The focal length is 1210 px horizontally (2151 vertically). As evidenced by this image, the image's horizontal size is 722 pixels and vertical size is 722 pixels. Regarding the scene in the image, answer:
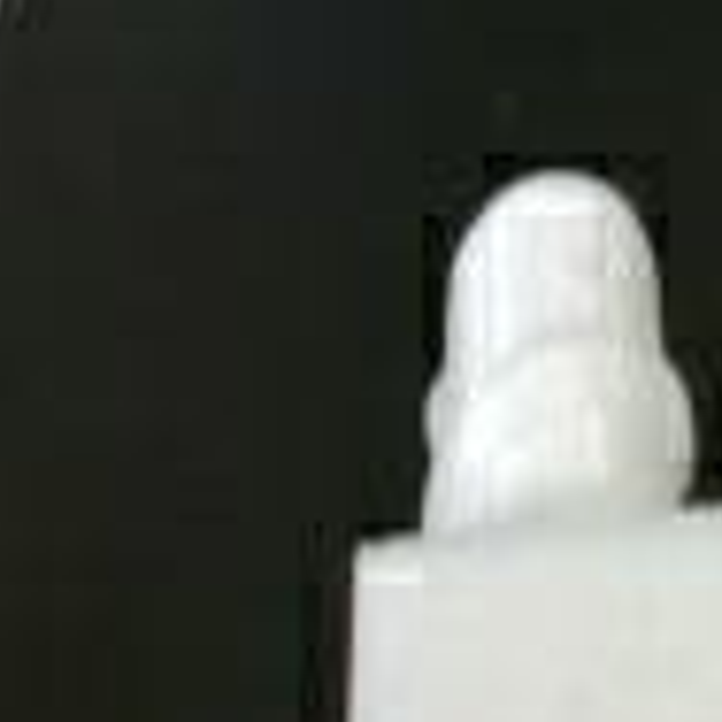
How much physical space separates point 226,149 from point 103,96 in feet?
0.059

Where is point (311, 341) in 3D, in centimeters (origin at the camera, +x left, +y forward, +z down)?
(0.6, 14.4, -0.1)

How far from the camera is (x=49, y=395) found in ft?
0.481

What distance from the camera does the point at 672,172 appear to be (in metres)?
0.146

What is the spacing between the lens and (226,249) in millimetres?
151

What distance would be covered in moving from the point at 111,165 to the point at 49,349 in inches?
0.69

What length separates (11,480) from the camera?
0.143 metres

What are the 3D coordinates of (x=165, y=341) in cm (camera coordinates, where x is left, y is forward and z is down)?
(2.3, 14.7, -0.1)

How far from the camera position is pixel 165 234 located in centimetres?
15.4

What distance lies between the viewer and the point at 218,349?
0.146 meters

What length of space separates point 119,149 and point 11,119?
0.015 meters

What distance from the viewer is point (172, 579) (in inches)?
5.30

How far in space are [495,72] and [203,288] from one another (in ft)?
0.132

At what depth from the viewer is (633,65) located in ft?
0.505

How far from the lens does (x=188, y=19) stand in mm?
168

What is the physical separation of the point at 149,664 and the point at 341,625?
0.020 metres

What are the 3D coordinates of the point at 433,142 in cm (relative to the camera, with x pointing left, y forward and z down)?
(-0.9, 15.4, -1.6)

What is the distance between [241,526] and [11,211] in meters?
0.043
